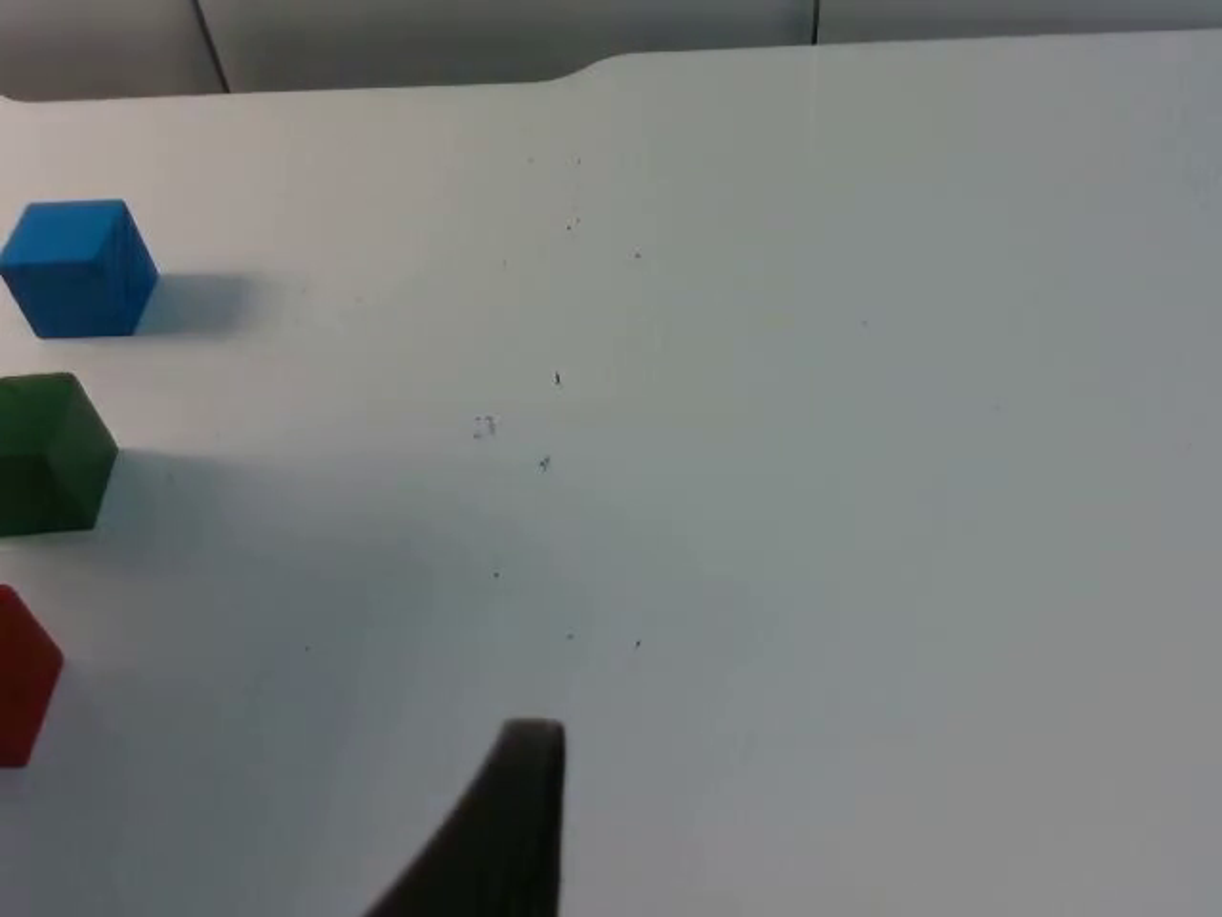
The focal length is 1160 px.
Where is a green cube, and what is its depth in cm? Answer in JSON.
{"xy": [58, 447], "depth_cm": 49.0}
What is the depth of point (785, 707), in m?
0.438
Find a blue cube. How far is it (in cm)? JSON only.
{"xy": [79, 268], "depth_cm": 56.8}
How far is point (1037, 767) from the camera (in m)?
0.417
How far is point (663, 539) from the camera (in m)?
0.494
